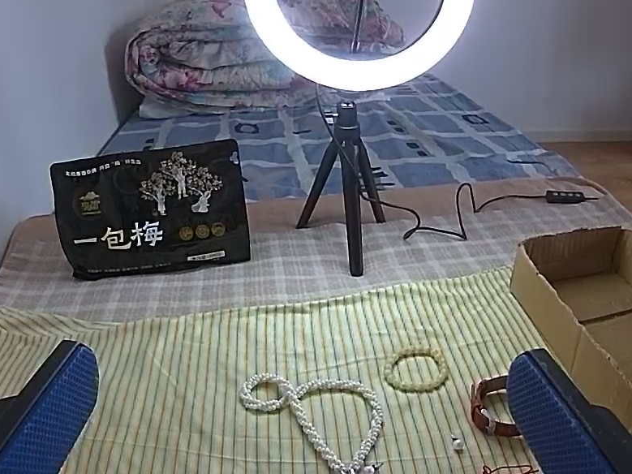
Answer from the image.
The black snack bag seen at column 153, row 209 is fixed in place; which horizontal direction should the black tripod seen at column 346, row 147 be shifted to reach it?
Left.

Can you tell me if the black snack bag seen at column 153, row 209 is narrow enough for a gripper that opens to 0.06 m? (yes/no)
No.

